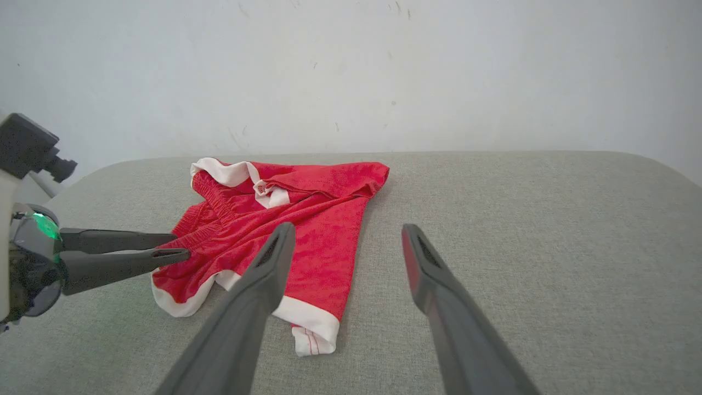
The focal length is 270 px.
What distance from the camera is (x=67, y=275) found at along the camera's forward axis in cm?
16.9

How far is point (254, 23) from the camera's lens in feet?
1.634

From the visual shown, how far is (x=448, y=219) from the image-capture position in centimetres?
30.8

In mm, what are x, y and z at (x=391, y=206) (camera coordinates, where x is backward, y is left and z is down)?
(-334, -51, 11)

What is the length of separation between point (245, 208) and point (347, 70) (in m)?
0.352

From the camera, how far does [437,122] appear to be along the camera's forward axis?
0.571 m

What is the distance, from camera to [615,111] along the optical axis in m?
0.505

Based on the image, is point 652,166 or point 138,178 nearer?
point 652,166

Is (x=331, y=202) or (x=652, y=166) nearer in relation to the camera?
(x=331, y=202)

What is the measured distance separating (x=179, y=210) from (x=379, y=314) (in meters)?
0.302

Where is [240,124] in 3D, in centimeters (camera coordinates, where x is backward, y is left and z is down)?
(-64.0, 25.9, -17.3)

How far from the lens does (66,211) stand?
0.413 m

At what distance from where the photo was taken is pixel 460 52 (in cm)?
48.3

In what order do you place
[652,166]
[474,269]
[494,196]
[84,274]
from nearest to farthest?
[84,274]
[474,269]
[494,196]
[652,166]

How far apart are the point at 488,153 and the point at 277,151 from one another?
47.1 cm

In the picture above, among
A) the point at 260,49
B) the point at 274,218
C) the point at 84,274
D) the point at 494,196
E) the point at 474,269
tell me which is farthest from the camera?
the point at 260,49

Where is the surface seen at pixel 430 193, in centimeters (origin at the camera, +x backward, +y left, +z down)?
(-35.1, -10.5, -0.5)

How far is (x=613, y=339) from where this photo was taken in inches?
7.63

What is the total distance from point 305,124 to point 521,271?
51.0cm

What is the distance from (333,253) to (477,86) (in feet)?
1.473

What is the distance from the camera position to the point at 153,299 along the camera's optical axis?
10.08 inches

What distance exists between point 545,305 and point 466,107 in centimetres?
43.0

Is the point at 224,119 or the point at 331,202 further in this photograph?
the point at 224,119
